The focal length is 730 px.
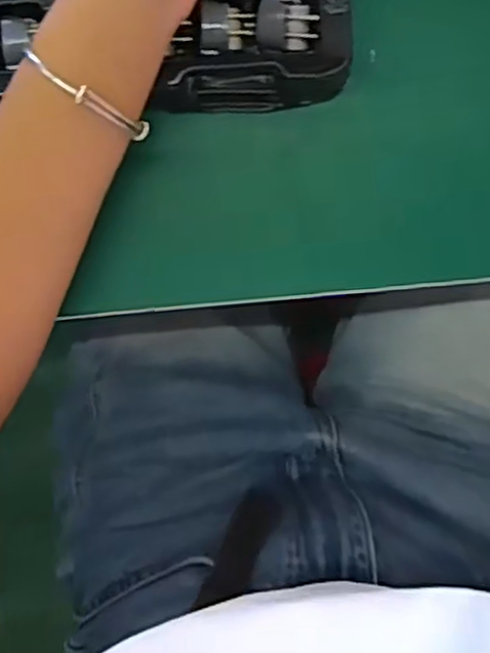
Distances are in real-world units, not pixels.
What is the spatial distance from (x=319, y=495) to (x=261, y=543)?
0.049 meters

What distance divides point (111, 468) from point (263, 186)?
25.1cm

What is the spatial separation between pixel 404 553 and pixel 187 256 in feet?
0.734

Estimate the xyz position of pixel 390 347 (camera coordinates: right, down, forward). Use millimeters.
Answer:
(100, 10, 537)

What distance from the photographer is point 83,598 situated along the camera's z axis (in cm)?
49.5

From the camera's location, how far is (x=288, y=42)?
338mm

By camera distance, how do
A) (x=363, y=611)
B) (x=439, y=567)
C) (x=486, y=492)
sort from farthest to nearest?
(x=486, y=492), (x=439, y=567), (x=363, y=611)

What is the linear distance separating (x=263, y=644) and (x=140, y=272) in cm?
17.3

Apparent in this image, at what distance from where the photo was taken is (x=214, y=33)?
334 millimetres

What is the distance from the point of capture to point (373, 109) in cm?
37.0

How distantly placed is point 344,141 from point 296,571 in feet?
0.814

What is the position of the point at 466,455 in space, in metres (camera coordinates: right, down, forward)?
(0.144, 0.081, 0.520)

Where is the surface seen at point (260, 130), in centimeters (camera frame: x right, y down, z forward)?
(0.8, -10.1, 36.4)

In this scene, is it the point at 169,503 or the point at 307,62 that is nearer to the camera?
the point at 307,62

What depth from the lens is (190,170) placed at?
361 millimetres

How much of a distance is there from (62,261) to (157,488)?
226 mm

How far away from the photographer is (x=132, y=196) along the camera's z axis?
0.353 m

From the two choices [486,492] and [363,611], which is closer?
[363,611]

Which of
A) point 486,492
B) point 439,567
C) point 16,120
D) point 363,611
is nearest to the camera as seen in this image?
point 16,120

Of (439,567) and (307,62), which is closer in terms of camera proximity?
(307,62)

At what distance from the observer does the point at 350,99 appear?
0.366 m

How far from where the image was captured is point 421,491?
50.7cm

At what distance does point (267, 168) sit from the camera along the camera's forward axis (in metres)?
0.373
